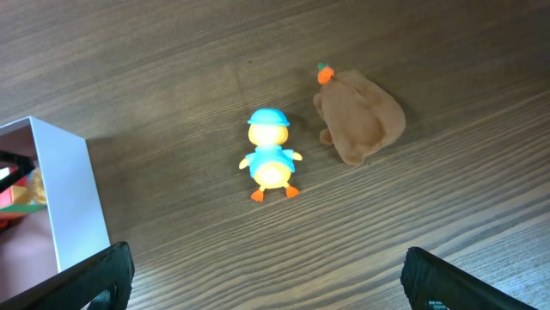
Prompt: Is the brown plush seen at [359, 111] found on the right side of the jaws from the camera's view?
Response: yes

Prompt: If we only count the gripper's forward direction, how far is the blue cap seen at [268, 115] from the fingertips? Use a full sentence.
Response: The blue cap seen at [268, 115] lies ahead of the gripper tips, along the gripper axis, by 266 mm.

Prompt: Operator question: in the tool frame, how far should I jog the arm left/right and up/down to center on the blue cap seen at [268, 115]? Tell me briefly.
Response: Go 7 mm to the left and 31 mm down.

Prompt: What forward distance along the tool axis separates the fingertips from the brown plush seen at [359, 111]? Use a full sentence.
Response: The forward offset of the brown plush seen at [359, 111] from the gripper's fingertips along the tool axis is 230 mm.

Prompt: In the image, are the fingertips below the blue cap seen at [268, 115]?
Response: Yes.

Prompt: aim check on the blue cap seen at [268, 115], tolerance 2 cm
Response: no

